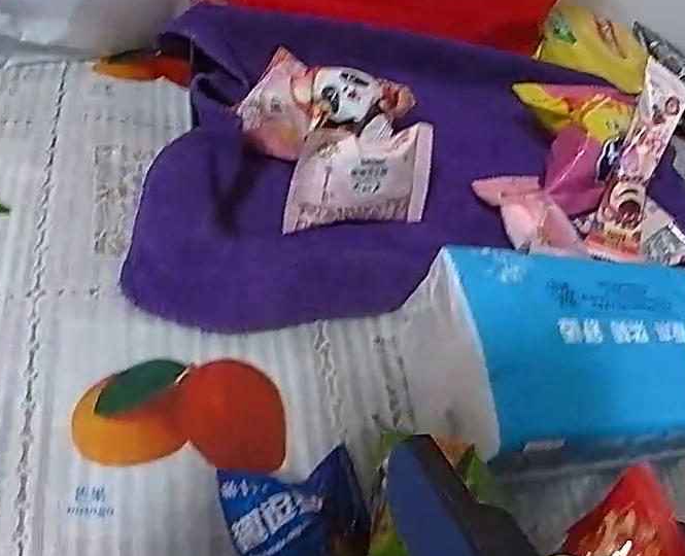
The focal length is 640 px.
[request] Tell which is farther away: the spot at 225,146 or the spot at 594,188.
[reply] the spot at 594,188
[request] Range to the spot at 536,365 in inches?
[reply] ~8.9 inches
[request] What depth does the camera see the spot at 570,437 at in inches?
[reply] ~8.5 inches
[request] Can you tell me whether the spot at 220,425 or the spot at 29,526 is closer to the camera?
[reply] the spot at 29,526
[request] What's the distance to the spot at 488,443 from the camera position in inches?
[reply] ~8.3 inches
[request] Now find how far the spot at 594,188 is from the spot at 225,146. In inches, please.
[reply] ~9.1 inches
